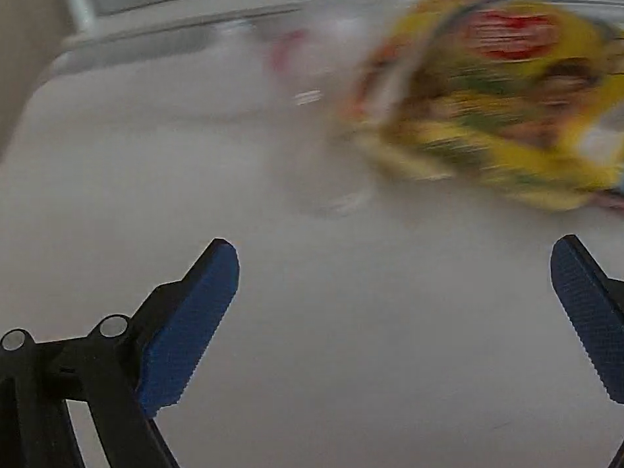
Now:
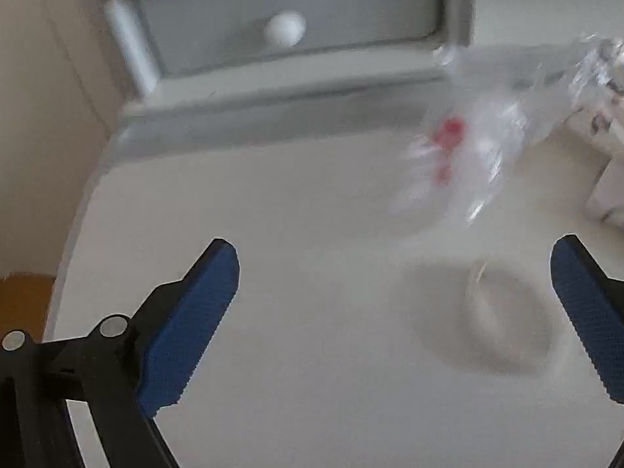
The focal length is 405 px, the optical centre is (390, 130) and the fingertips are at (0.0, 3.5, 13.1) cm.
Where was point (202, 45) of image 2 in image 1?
out of view
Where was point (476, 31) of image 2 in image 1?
out of view
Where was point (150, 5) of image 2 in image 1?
out of view
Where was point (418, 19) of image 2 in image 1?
out of view
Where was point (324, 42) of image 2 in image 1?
out of view
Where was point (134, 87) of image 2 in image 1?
[73, 24]
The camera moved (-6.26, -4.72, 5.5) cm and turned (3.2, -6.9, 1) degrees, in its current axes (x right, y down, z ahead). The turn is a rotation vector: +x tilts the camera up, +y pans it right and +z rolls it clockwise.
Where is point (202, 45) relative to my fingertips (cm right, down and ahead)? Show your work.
In image 1: out of view, so can't triangulate
Depth by eye ≈ 28.5 cm
Right of the camera ≈ -14.5 cm
Down from the camera ≈ -6.6 cm
From the fingertips = (right, down, depth) - fingertips = (-14.5, -6.6, 28.5) - (0.0, 3.5, 13.1) = (-14.5, -10.1, 15.4) cm
Would the fingertips close on that exact spot? no
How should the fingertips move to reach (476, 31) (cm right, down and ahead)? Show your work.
In image 1: out of view, so can't triangulate
Depth by eye ≈ 32.7 cm
Right of the camera ≈ 7.2 cm
Down from the camera ≈ -8.3 cm
From the fingertips = (right, down, depth) - fingertips = (7.2, -8.3, 32.7) - (0.0, 3.5, 13.1) = (7.2, -11.8, 19.6) cm
Would the fingertips close on that exact spot? no
